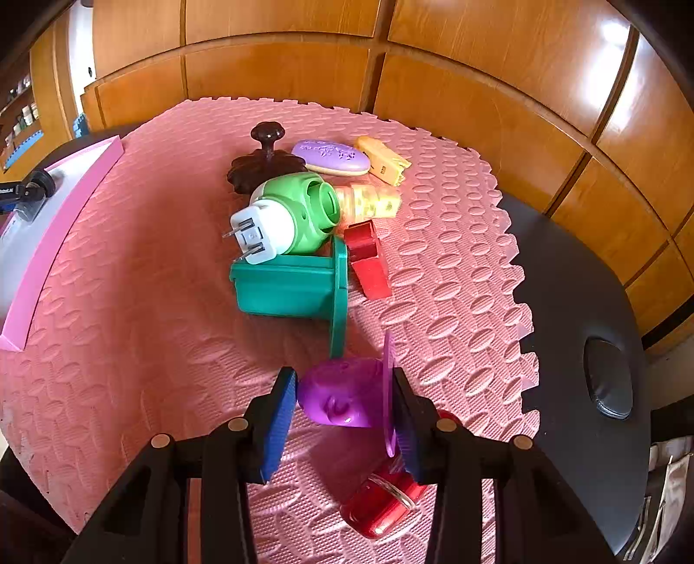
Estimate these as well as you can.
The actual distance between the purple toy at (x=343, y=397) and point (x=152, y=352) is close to 0.115 m.
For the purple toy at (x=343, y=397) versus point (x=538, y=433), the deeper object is point (x=538, y=433).
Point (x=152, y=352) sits 0.127 m from the camera.
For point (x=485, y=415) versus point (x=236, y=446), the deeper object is point (x=485, y=415).
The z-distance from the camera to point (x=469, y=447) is 0.062 m.
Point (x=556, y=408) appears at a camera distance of 0.145 m.
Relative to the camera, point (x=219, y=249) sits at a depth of 0.173 m.
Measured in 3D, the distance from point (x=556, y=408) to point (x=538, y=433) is 0.032 m.
